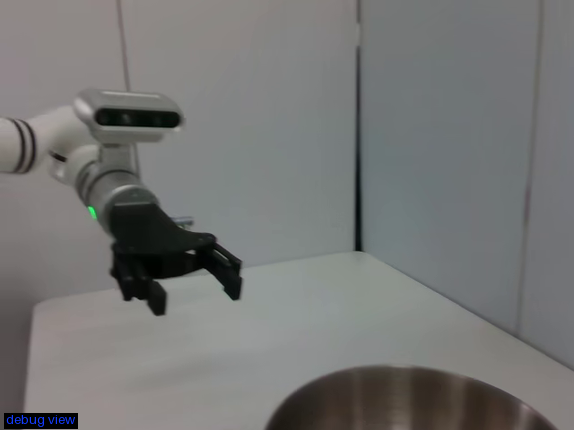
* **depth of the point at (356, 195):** 1.06 metres
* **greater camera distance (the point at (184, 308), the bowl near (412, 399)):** the point at (184, 308)
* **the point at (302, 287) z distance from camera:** 0.91 metres
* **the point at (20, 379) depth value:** 0.88 metres
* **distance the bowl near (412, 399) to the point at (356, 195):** 0.61 metres
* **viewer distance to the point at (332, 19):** 0.95 metres
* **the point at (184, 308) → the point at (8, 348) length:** 0.30 metres
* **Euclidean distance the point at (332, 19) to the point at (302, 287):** 0.47 metres
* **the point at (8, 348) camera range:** 0.87 metres
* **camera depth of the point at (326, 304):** 0.84 metres
